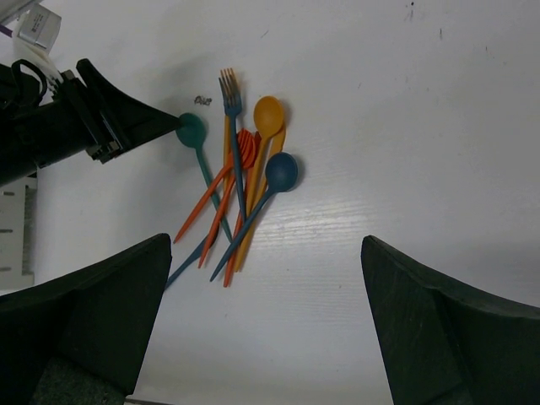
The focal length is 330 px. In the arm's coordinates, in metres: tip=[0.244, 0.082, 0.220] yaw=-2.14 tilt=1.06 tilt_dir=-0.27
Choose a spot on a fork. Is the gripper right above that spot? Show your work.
Fork: at (228, 80)
Where the gripper would land: (366, 240)
Error right in the picture ≈ -0.163 m
Error up in the picture ≈ 0.197 m
Picture right, in the arm's axes = (cos(yaw), sin(yaw)) = (cos(-2.14), sin(-2.14)) = (-0.539, -0.842)
Picture up, in the arm's axes = (-sin(yaw), cos(yaw)) = (0.842, -0.539)
Move = error right * picture right + error up * picture up = -0.163 * (-0.539, -0.842) + 0.197 * (0.842, -0.539) = (0.254, 0.031) m
New position = tip + move = (0.244, 0.082) + (0.254, 0.031) = (0.498, 0.113) m
Length of the move = sqrt(0.254^2 + 0.031^2) = 0.256 m
Lined up (within 0.02 m)? 0.256 >= 0.02, so no
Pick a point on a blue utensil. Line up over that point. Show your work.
Blue utensil: at (282, 168)
Where the gripper would land: (366, 240)
Error right in the picture ≈ -0.084 m
Error up in the picture ≈ 0.077 m
Picture right, in the arm's axes = (cos(yaw), sin(yaw)) = (cos(-2.14), sin(-2.14)) = (-0.539, -0.842)
Picture up, in the arm's axes = (-sin(yaw), cos(yaw)) = (0.842, -0.539)
Move = error right * picture right + error up * picture up = -0.084 * (-0.539, -0.842) + 0.077 * (0.842, -0.539) = (0.110, 0.029) m
New position = tip + move = (0.244, 0.082) + (0.110, 0.029) = (0.354, 0.111) m
Length of the move = sqrt(0.110^2 + 0.029^2) = 0.114 m
Lined up to begin with (within 0.02 m)? 0.114 >= 0.02, so no
